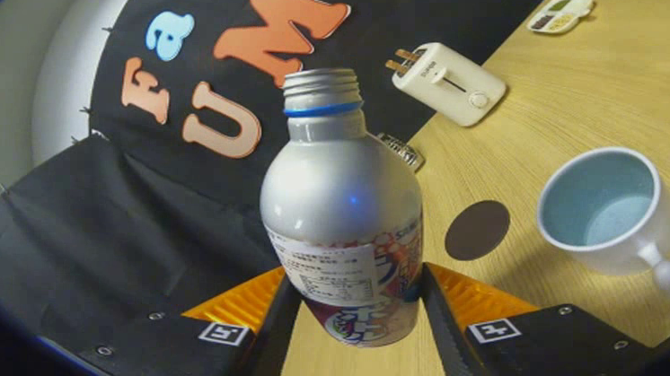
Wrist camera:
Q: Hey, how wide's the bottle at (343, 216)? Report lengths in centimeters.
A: 6.1 centimeters
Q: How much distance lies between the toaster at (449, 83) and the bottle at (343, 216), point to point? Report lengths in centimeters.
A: 40.0 centimeters
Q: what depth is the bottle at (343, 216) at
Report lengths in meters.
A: 0.095 meters
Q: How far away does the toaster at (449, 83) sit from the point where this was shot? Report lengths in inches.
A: 16.6 inches
